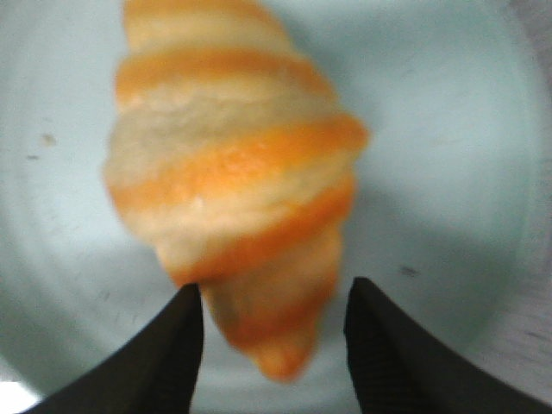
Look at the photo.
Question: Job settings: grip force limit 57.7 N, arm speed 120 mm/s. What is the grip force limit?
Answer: 57.7 N

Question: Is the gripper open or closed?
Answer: The gripper is open, with a gap between its two fingers.

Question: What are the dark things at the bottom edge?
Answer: The gripper's two fingers

Question: Using depth, how far is the bread @ (x=228, y=185) from the surface at (x=284, y=177)? In cm, please.
Answer: 1.6 centimeters

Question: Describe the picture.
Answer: A blurry close-up shows a golden-brown, ridged croissant on a pale green plate, with two black gripper fingers at the bottom.

Question: distance camera the bread @ (x=228, y=185)
In cm, please.
Answer: 11.7 centimeters

Question: How much distance lies between the surface at (x=173, y=258) and the surface at (x=72, y=294), point to point? In cm, please.
Answer: 4.9 centimeters

